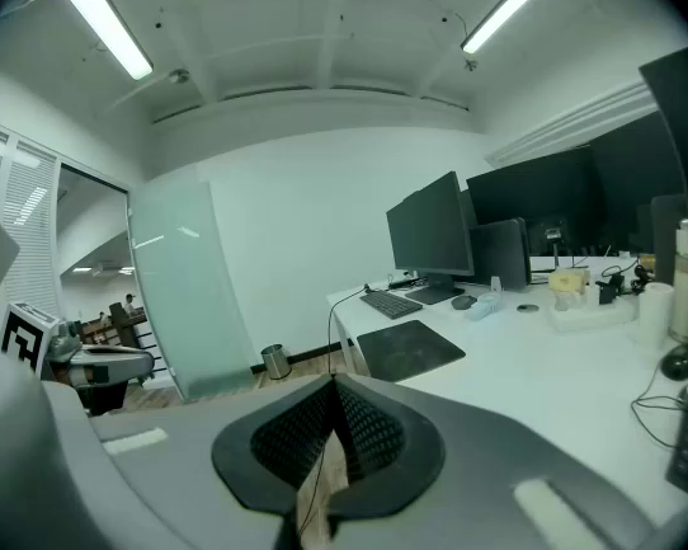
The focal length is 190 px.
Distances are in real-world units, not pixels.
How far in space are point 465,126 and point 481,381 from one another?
3942 mm

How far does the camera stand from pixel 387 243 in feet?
7.006

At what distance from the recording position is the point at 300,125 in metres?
1.991

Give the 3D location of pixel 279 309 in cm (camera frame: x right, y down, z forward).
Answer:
(-67.2, 35.9, 191.8)

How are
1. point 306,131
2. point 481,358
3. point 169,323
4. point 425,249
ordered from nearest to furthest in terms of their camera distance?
point 481,358 → point 425,249 → point 169,323 → point 306,131

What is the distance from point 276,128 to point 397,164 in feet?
5.113

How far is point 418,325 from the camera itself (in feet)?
1.788

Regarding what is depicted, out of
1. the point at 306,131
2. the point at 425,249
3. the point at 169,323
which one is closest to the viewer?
the point at 425,249

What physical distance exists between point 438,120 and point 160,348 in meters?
4.873

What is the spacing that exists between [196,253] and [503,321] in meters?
2.382

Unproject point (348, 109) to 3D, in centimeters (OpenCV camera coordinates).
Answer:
(8.3, -222.7, 213.5)

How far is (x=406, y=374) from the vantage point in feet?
1.127

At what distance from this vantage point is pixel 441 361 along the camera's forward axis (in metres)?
0.349

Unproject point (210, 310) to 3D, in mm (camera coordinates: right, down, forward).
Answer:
(-1391, 364, 1709)

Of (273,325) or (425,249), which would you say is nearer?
(425,249)

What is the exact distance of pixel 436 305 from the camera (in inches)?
26.37

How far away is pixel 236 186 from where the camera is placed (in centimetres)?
185.4

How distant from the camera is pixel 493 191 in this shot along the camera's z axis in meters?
0.649

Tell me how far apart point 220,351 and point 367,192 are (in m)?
2.394

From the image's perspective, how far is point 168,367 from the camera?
1514 mm

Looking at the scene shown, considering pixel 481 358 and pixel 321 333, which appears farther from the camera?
pixel 321 333

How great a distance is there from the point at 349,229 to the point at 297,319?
1.123m
